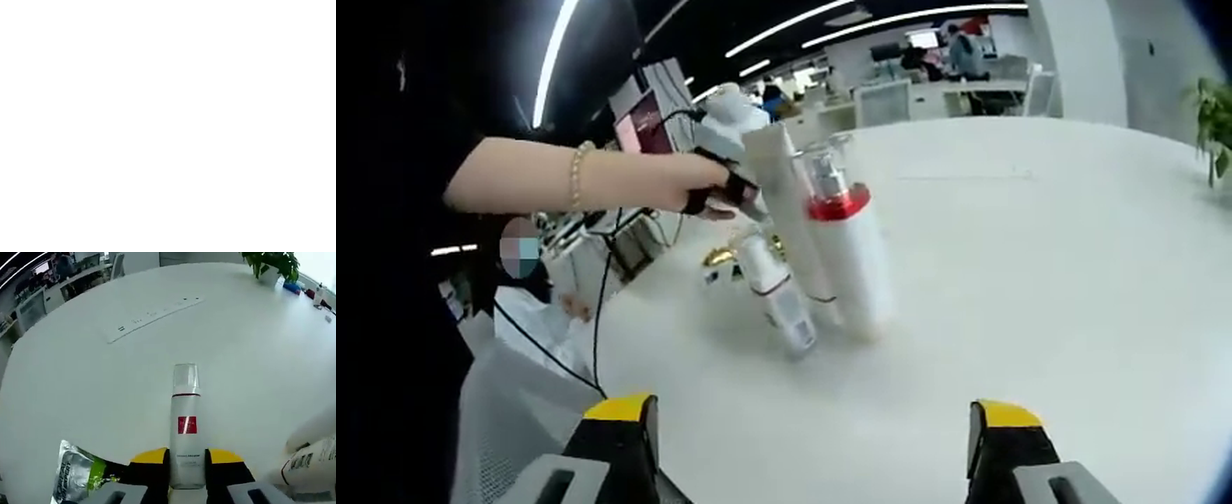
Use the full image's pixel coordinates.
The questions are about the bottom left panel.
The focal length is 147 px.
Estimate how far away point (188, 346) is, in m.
0.248
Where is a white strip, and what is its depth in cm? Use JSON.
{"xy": [155, 320], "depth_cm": 30.1}
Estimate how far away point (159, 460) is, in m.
0.086
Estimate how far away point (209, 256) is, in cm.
186.6
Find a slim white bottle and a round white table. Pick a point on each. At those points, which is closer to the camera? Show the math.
Slim white bottle: at (186, 424), depth ≈ 11.0 cm
Round white table: at (249, 347), depth ≈ 25.1 cm
Comparison: 11.0 < 25.1
Answer: slim white bottle
